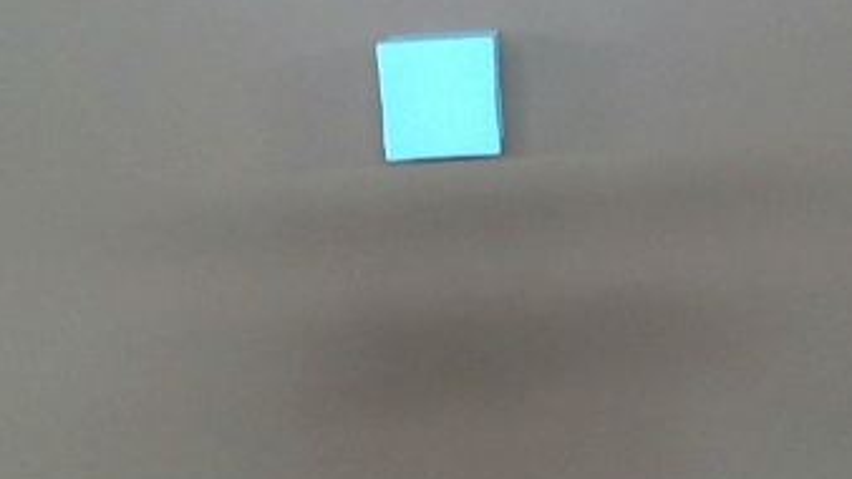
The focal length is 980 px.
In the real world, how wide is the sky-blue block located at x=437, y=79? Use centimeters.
Roughly 5.9 cm
